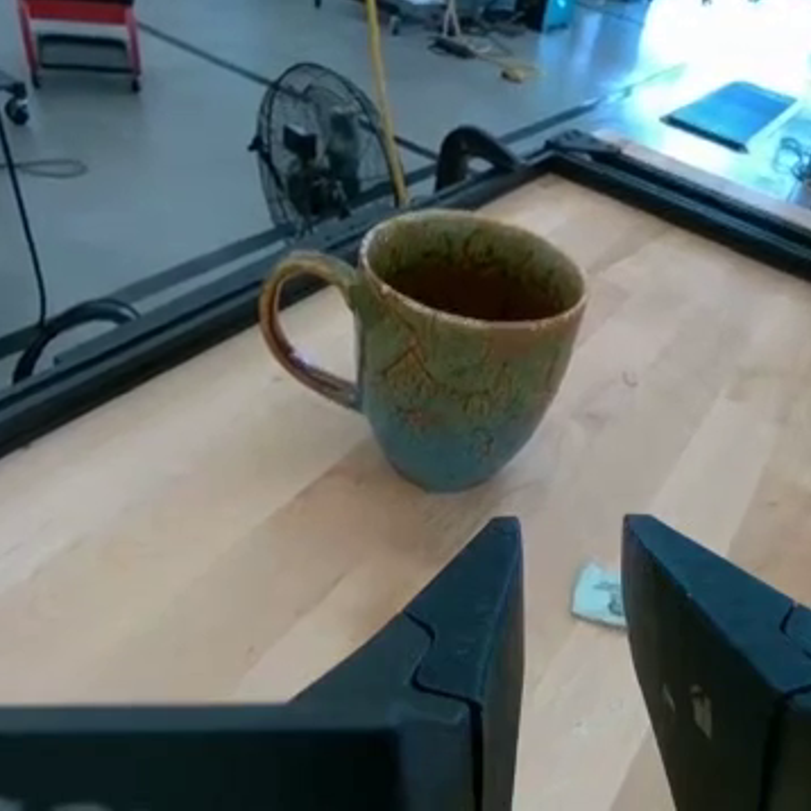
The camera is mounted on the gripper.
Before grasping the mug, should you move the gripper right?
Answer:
no
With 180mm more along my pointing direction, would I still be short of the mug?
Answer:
yes
